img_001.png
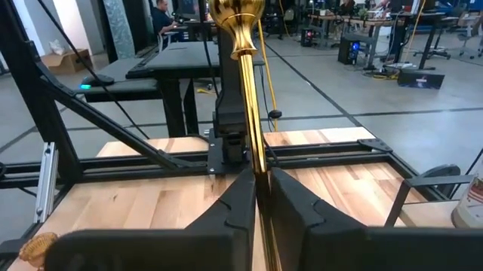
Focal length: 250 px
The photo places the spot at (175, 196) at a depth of 0.5 m.
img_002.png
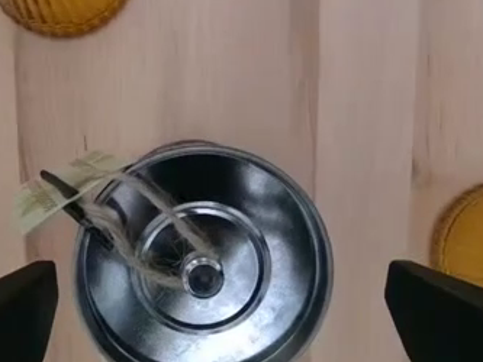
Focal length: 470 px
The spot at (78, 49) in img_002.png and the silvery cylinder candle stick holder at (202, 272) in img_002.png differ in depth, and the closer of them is the silvery cylinder candle stick holder at (202, 272) in img_002.png.
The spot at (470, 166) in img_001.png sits 1.9 m from the camera.
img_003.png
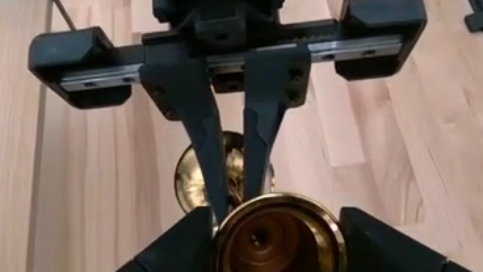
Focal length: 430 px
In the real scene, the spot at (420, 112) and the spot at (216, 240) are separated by 0.5 m, point to point.
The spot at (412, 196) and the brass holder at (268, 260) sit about 0.4 m from each other.
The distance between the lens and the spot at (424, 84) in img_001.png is 3.5 m.
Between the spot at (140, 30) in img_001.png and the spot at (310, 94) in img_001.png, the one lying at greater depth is the spot at (140, 30) in img_001.png.
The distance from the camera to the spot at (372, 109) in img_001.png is 2.9 m.
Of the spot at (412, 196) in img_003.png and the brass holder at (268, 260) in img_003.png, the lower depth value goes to the brass holder at (268, 260) in img_003.png.
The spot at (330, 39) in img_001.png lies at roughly 5.9 m from the camera.
